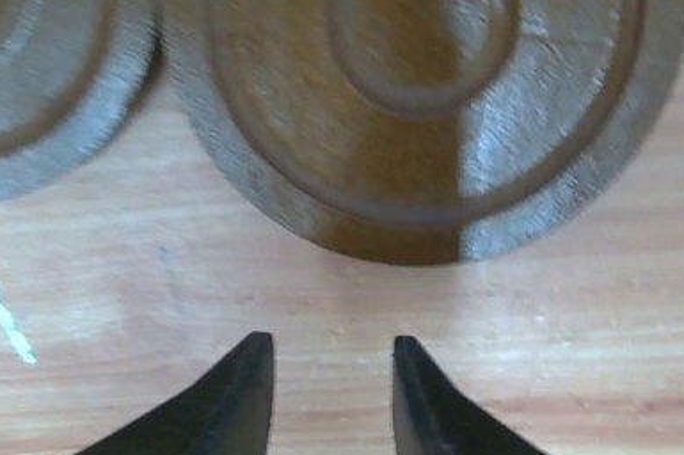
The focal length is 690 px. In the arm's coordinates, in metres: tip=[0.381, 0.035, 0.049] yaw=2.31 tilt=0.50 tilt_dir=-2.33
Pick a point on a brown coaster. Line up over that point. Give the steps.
Brown coaster: pixel (427, 34)
Going straight down, the gripper lands at: (340, 291)
Offset right in the image ≈ 0.020 m
Offset up in the image ≈ 0.065 m
Image right, in the arm's axes = (cos(yaw), sin(yaw)) = (cos(2.31), sin(2.31)) = (-0.674, 0.739)
Image up, in the arm's axes = (-sin(yaw), cos(yaw)) = (-0.739, -0.674)
Move = offset right × image right + offset up × image up = 0.020 × (-0.674, 0.739) + 0.065 × (-0.739, -0.674) = (-0.062, -0.029) m
New position = tip + move = (0.381, 0.035) + (-0.062, -0.029) = (0.319, 0.006) m
Distance to move = √((-0.062)² + (-0.029)²) = 0.068 m
Lined up to begin with (within 0.02 m)? 0.068 ≥ 0.02, so no
